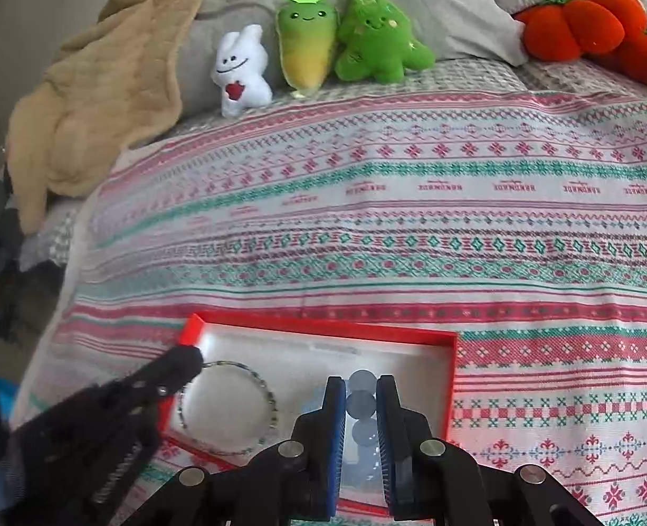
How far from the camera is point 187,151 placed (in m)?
0.461

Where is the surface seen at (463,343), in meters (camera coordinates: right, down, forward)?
(0.092, 0.052, 0.196)

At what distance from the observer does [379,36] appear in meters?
0.435

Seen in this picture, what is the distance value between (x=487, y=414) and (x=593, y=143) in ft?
1.009

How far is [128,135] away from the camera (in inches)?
22.59

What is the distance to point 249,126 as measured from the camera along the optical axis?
42.9cm

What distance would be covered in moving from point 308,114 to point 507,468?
0.428m

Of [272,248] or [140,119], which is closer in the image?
[272,248]

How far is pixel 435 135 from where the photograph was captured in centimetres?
31.5

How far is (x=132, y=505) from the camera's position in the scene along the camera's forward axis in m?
0.176

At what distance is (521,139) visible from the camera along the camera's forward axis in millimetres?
276

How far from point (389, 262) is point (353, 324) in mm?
80

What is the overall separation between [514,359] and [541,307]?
0.041 meters

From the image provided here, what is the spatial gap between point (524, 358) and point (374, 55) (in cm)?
50.1

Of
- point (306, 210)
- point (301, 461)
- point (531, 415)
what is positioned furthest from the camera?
point (306, 210)

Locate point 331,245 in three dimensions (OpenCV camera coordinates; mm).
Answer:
(7, -14, 266)

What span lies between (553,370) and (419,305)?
103mm

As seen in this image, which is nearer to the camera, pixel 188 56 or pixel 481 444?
pixel 481 444

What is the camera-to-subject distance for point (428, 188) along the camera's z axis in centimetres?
29.1

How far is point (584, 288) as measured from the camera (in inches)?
7.10

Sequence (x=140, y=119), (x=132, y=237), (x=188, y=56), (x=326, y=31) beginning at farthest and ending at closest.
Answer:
(x=140, y=119) → (x=188, y=56) → (x=326, y=31) → (x=132, y=237)

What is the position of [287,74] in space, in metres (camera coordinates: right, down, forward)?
(-0.073, -0.341, 0.517)

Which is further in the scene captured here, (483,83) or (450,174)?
(483,83)
